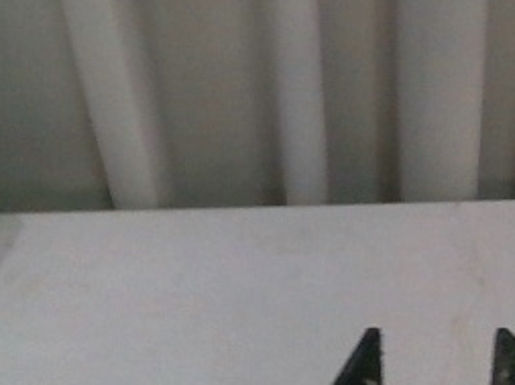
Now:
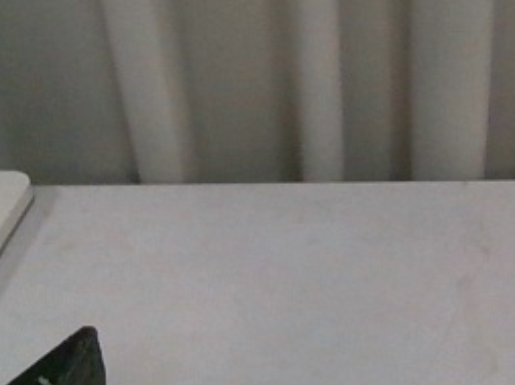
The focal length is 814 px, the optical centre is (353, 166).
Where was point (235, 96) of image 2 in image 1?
[210, 113]
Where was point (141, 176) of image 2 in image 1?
[113, 200]
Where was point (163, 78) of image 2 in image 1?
[132, 97]
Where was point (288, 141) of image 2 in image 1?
[268, 161]
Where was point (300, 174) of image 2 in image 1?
[282, 196]
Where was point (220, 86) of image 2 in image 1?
[195, 103]
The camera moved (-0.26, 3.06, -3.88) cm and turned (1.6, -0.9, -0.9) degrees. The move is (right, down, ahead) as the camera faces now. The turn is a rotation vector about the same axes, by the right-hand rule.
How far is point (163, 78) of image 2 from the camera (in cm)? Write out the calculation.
In image 1: (132, 97)
Lens distortion: small
Without the rotation = (132, 97) rotated by (-1.6, 0.9, 0.9) degrees = (147, 117)
Disparity in y = 117 - 78 = 39 px
Pixels from centre = 117 - 166 = -49 px
Depth = (focal length * move down - pixels from centre * move ahead) / disparity = (814 * 3.06 - (-49) * (-3.88)) / 39 = (2490.84 - 190.12) / 39 = 2300.72 / 39 = 59.0 cm
